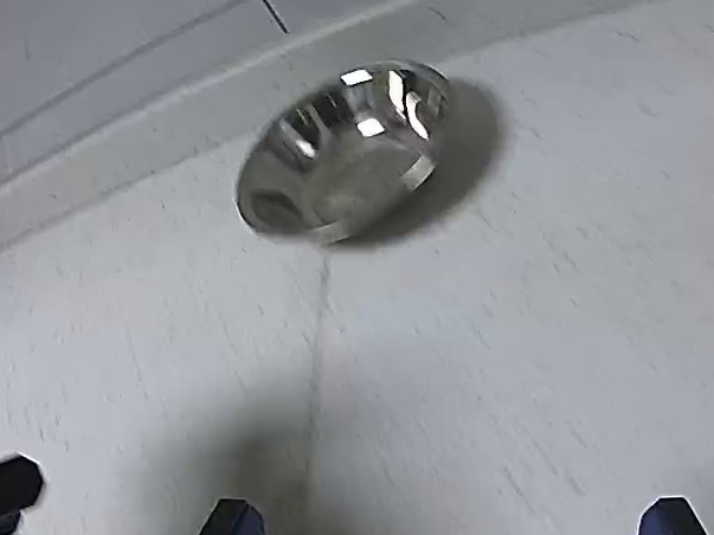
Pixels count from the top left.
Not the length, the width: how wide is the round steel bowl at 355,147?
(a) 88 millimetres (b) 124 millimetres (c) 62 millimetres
b
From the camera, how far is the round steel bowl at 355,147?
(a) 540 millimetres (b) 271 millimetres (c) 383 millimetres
c
